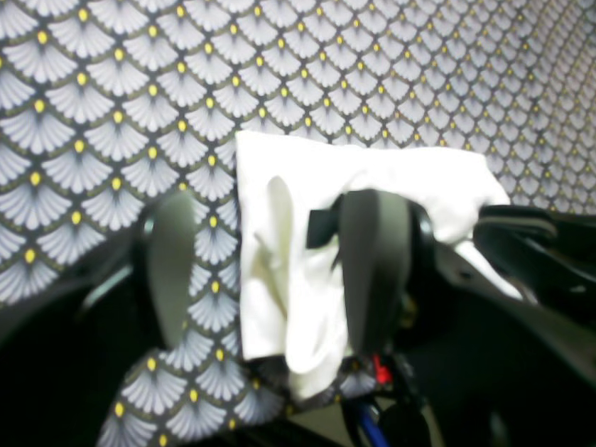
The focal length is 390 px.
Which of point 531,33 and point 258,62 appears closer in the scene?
point 258,62

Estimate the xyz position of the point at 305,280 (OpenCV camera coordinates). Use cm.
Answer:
(0.4, 3.3, 22.6)

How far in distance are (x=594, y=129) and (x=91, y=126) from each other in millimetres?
643

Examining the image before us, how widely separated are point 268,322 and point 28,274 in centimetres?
12.8

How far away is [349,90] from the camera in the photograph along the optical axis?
32.4cm

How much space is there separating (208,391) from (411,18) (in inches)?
14.79

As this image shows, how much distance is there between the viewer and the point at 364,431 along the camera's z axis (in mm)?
307

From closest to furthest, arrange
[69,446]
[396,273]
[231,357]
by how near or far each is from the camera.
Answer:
[69,446] < [396,273] < [231,357]

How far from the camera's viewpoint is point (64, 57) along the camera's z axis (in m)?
0.210

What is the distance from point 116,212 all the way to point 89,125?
5.1 cm

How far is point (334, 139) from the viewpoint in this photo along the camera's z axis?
1.003 ft

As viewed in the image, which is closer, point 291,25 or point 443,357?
point 443,357

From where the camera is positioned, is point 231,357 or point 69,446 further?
point 231,357

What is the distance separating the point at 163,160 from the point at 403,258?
18.0 cm

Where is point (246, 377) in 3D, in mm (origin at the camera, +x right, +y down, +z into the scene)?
(-32, 94, 228)

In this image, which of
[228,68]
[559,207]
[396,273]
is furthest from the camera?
[559,207]

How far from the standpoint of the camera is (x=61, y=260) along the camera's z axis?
19.0 cm

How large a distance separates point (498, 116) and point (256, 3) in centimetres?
29.6

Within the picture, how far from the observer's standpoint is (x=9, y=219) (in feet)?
0.594

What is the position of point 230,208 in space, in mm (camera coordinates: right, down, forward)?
(-44, -9, 246)

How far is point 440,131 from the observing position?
38.1cm

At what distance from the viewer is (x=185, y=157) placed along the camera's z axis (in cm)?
23.6

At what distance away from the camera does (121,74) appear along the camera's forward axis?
0.226 metres
